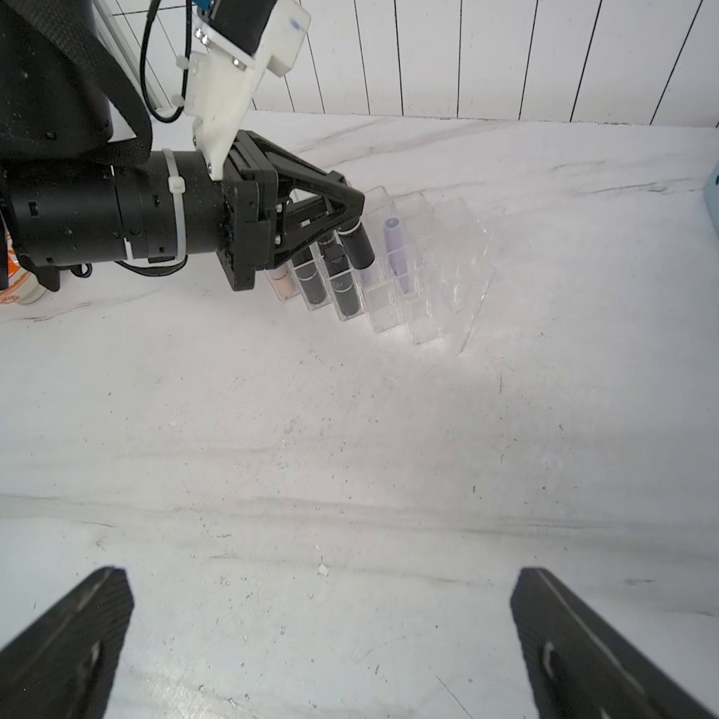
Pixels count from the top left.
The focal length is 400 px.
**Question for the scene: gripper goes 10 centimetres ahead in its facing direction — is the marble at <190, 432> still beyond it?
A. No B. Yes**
B

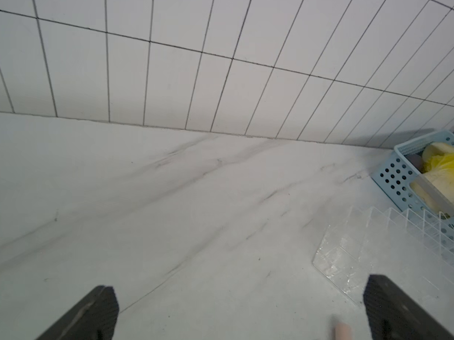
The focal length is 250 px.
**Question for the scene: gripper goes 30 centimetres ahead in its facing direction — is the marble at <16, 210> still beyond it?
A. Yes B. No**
B

